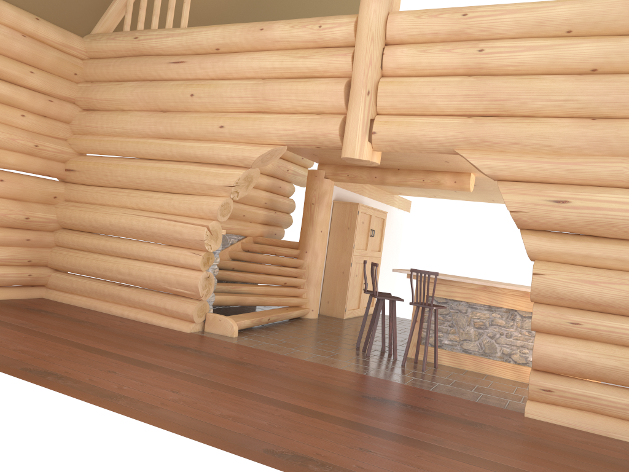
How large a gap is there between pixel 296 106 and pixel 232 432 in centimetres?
451

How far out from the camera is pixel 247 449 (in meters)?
3.86

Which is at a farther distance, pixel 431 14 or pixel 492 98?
pixel 431 14

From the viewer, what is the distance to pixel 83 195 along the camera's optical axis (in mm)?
8986

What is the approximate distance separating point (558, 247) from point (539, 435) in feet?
6.31

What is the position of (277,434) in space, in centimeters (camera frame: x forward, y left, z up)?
(424, 28, -154)

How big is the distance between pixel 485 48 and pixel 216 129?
373cm

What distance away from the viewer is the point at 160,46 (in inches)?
331

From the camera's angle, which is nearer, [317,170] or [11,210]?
[11,210]

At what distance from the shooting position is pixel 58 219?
29.5 feet

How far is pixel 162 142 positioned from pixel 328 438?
5533 millimetres

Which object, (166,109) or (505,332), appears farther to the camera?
(166,109)

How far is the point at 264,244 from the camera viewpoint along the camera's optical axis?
11.2 m

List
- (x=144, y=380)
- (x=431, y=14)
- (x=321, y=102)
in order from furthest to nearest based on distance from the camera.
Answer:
(x=321, y=102) > (x=431, y=14) > (x=144, y=380)

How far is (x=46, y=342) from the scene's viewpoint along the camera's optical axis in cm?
615

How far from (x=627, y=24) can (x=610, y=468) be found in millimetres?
4328

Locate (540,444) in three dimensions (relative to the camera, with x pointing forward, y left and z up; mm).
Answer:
(4822, -1998, -1841)

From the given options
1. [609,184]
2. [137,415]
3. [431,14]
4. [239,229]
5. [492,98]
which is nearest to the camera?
[137,415]

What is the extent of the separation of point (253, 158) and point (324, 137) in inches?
42.3

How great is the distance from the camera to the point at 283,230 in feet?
39.9

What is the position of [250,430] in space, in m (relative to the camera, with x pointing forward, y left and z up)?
(4.24, 0.49, -1.51)

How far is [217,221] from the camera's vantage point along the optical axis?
790cm

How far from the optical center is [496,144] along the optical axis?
6.08m
